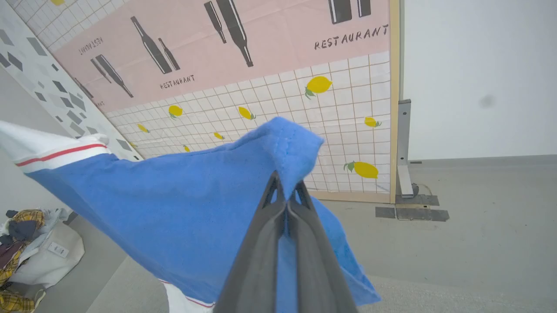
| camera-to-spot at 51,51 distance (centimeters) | 84.7 |
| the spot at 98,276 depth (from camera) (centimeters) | 112.6 |
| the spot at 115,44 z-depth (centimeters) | 72.9 |
